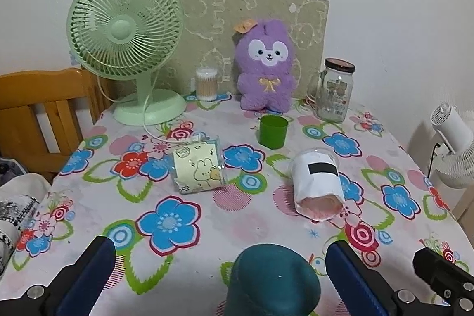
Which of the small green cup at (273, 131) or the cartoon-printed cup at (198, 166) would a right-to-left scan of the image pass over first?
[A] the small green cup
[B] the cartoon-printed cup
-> [A] the small green cup
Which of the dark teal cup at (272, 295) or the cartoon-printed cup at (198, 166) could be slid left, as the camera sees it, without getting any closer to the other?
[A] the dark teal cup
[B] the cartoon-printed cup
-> [B] the cartoon-printed cup
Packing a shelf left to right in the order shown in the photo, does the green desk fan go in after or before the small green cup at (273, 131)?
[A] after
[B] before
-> [B] before
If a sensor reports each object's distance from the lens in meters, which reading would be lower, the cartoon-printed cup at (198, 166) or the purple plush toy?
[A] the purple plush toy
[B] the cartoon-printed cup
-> [B] the cartoon-printed cup
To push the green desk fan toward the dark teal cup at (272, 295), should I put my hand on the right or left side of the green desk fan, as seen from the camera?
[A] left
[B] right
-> [A] left
